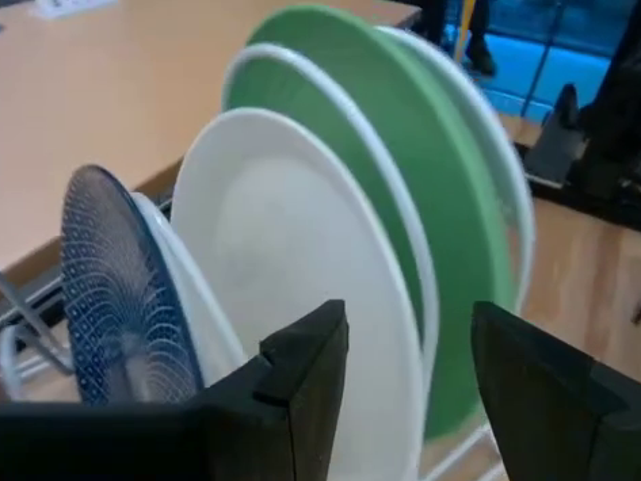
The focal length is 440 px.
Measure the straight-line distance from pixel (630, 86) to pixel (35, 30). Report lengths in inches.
40.2 inches
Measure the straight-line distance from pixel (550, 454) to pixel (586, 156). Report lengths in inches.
19.0 inches
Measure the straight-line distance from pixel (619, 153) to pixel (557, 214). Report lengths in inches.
3.9 inches
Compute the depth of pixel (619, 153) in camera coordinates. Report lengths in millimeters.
413 millimeters
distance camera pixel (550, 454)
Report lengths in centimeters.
6.3 centimeters
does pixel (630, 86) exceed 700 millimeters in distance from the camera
No
